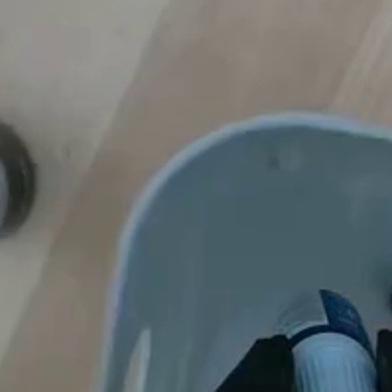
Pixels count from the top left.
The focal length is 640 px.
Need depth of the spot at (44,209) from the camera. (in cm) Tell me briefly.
17.6 cm.
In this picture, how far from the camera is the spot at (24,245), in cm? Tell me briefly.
Roughly 17.7 cm.
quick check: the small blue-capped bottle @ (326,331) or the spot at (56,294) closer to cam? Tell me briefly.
The small blue-capped bottle @ (326,331) is in front.
